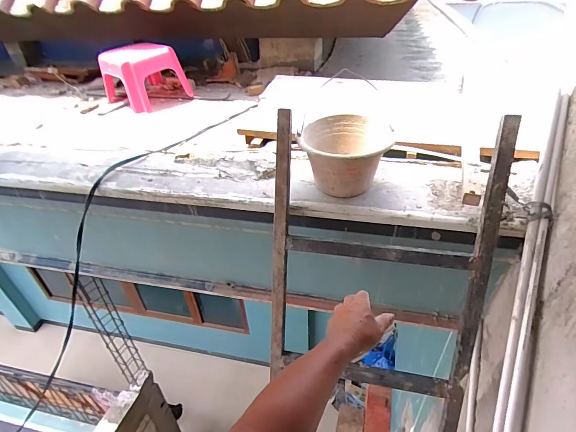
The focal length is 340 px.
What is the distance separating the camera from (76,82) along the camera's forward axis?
2.11 metres

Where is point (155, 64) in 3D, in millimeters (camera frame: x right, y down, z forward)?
(-633, -720, 1623)

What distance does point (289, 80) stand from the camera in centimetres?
164.7

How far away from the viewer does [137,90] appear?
1.56 metres

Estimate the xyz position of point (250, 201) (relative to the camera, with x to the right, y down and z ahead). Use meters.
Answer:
(-0.107, -0.041, 0.976)

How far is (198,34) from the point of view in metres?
2.06

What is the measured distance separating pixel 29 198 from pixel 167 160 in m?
0.60

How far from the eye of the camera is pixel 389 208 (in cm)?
88.9

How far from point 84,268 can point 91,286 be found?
31.51 inches

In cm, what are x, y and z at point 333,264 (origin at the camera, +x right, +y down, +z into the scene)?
(17.0, 18.1, 128.0)

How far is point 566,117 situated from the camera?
76.0 cm

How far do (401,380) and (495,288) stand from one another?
440 mm

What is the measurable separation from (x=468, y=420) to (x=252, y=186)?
1.08 m

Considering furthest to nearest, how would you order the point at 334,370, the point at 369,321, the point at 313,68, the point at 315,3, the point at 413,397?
the point at 413,397 → the point at 313,68 → the point at 315,3 → the point at 369,321 → the point at 334,370

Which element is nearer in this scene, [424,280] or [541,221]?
[541,221]

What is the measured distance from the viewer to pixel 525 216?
0.81m

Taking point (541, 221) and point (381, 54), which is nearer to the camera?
point (541, 221)

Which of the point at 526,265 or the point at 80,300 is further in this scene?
the point at 80,300

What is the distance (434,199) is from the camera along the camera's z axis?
2.953 ft

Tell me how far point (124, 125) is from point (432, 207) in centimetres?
135.0

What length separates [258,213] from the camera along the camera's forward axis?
3.199 ft

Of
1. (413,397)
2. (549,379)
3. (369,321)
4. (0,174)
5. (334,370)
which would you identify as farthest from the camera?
(413,397)

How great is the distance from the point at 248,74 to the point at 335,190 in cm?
131.3
